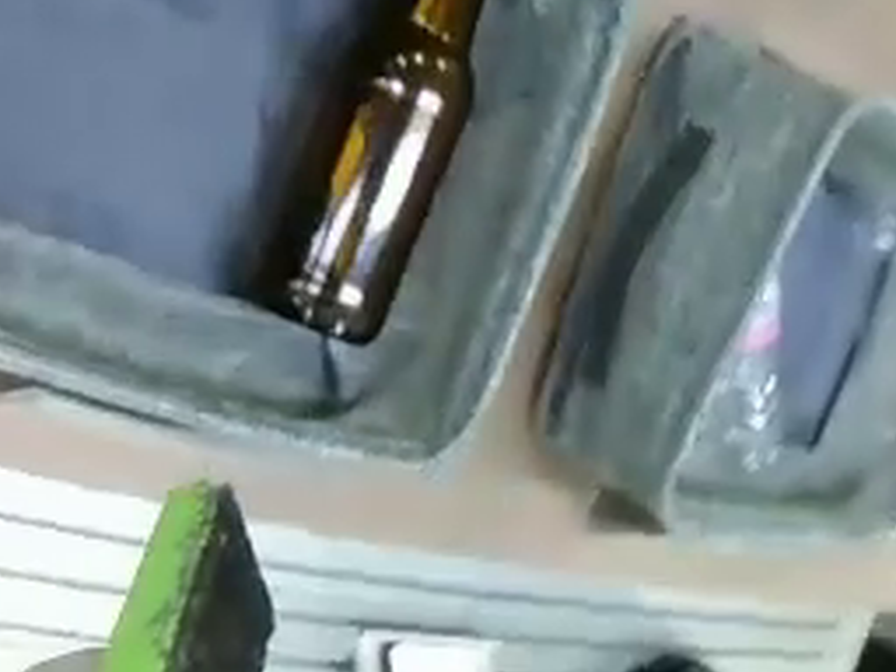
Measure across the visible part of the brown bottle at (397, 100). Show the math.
Real span ≈ 4.6 cm
Edges: (351, 81), (461, 126)
Span in pixels = √((461 - 351)² + (126 - 81)²) = 119 px
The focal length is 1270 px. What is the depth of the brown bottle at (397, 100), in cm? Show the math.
Depth = focal length × real span / span in pixels = 1270 × 4.6 / 119 = 49.1 cm
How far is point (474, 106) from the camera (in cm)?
53.6
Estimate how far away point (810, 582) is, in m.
0.806
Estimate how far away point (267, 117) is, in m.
0.487
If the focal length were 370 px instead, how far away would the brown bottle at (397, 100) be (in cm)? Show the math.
Depth = focal length × real span / span in pixels = 370 × 4.6 / 119 = 14.3 cm
